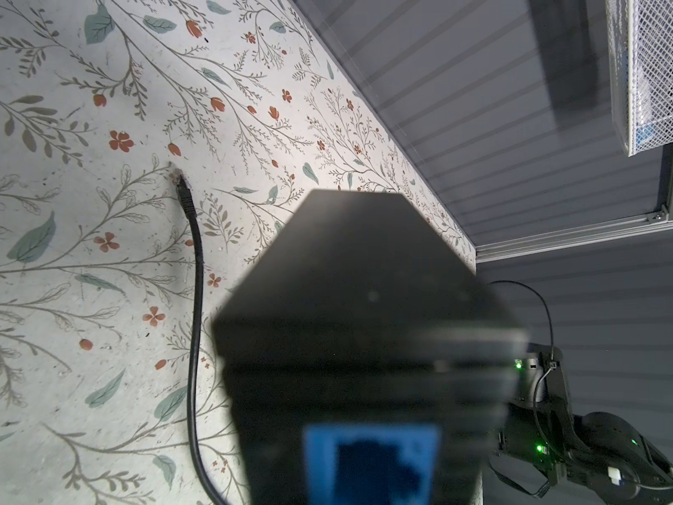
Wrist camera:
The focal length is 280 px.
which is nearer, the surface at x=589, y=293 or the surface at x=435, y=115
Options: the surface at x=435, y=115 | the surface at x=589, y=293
the surface at x=435, y=115
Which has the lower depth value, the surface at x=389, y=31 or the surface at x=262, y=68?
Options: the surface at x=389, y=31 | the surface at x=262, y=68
the surface at x=262, y=68
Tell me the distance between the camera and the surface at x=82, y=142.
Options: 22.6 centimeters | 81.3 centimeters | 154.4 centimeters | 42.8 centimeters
22.6 centimeters
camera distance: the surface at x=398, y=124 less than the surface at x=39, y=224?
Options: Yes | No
No
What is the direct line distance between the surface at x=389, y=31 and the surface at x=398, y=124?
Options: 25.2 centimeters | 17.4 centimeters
17.4 centimeters
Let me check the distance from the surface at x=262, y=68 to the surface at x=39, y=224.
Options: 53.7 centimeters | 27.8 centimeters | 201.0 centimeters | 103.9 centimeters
27.8 centimeters
